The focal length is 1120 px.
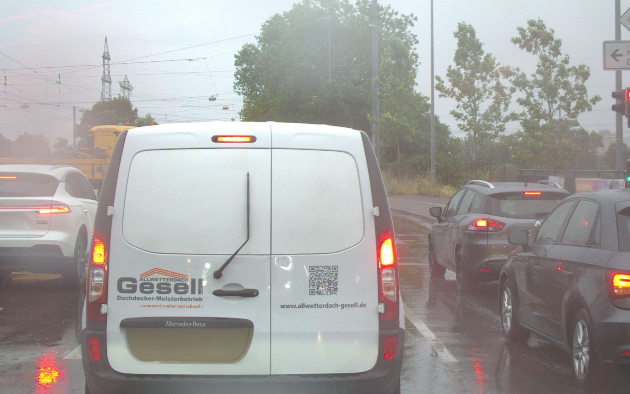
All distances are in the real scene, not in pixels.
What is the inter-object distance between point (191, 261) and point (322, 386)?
3.02ft

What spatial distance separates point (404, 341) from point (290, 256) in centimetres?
73

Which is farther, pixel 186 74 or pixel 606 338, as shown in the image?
pixel 606 338

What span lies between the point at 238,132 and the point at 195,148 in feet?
0.78

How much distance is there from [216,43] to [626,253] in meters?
3.22

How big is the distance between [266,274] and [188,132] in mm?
841

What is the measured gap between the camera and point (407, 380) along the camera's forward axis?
5805 millimetres

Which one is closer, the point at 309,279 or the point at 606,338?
the point at 309,279

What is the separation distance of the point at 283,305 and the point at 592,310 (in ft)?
8.64

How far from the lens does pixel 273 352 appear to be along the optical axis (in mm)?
5727

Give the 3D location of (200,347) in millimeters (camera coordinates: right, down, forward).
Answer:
(-570, 781, 5716)

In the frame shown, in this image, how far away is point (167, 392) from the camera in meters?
5.69

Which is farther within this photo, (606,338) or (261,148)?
(606,338)

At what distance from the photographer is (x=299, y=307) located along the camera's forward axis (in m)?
5.76

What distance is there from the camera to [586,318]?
807cm

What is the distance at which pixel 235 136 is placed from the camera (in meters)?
5.87

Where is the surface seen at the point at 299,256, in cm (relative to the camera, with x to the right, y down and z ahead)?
(-7, 32, 578)

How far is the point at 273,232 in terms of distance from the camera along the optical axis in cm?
580

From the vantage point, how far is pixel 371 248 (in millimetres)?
5846

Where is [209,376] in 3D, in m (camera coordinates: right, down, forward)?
(-0.53, 0.93, 5.73)

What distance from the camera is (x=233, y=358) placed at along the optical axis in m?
5.65
